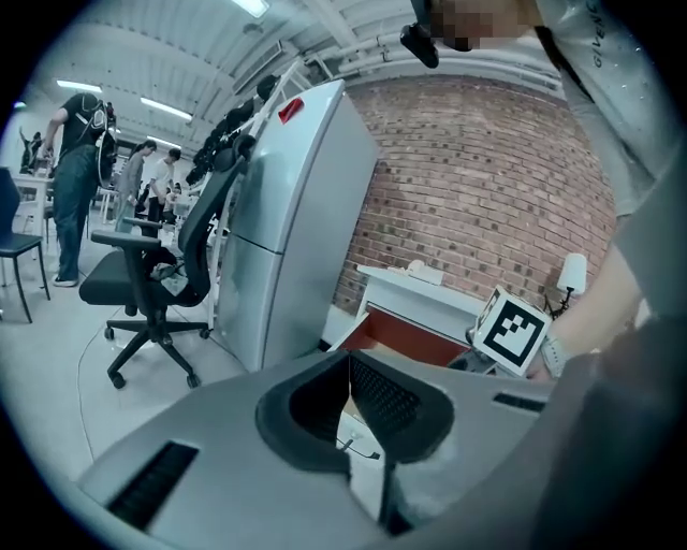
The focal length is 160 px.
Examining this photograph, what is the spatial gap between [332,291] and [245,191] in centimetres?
77.7

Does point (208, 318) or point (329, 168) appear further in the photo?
point (208, 318)

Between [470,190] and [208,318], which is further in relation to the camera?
[208,318]

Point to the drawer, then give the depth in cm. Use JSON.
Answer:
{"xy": [413, 335], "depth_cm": 40.1}

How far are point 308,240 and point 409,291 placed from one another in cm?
49.2

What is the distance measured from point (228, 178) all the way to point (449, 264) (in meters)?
1.091

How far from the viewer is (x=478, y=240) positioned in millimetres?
717

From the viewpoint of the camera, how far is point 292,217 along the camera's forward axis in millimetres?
587

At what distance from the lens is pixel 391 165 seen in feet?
3.152

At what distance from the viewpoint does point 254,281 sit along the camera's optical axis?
2.062 feet

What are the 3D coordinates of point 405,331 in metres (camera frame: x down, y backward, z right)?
(0.161, -0.414, 0.161)

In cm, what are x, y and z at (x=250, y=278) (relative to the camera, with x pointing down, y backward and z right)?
(2.8, -64.7, -41.7)

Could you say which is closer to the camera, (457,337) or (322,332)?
(457,337)

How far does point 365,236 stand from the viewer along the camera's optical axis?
1.045 metres

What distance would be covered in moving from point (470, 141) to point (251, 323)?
1.597m

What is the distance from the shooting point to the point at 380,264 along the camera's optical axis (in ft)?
3.248

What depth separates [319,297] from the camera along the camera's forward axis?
936 mm

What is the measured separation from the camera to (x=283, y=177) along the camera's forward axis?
56.7 centimetres
